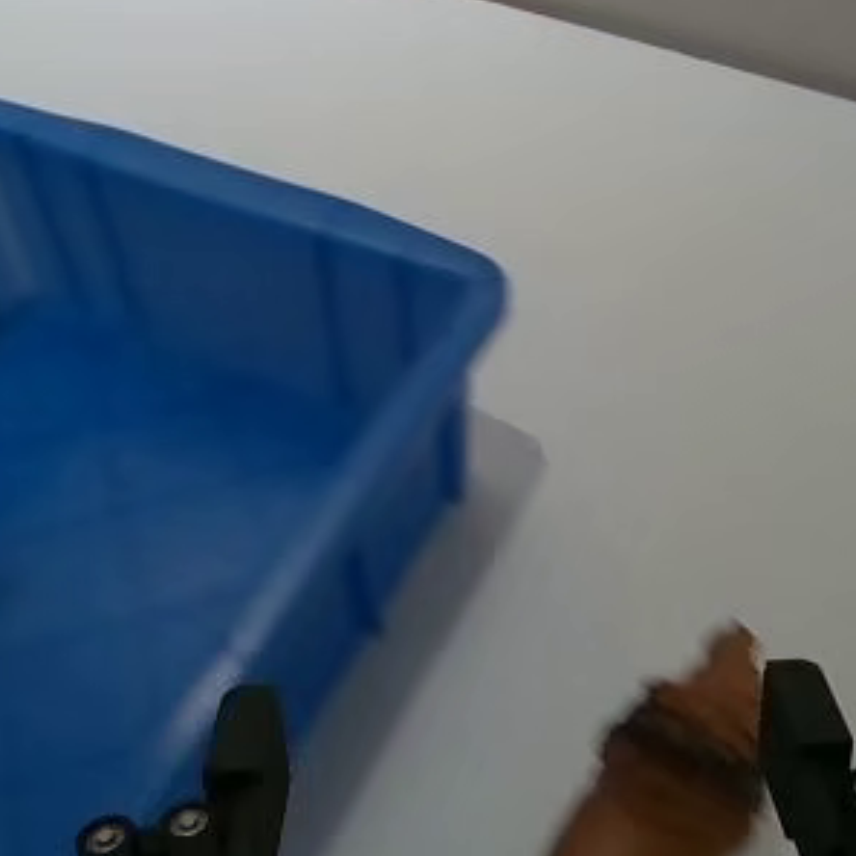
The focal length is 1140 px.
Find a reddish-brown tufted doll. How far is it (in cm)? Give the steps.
Location: (655, 811)
Edge pixels: (596, 771), (735, 855)
Apparent size = sqrt((735 - 596)**2 + (855 - 771)**2) = 162 px
True size ~ 3.1 cm
Depth = focal length * true size / apparent size = 1140 * 3.1 / 162 = 21.8 cm
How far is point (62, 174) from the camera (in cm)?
32.1
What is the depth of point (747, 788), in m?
0.216
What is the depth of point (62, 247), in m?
0.346
